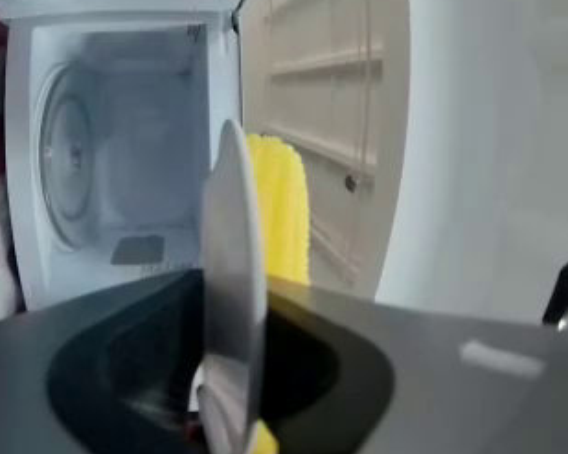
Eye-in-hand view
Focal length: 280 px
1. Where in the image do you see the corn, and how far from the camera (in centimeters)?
<282, 206>, 13 centimetres
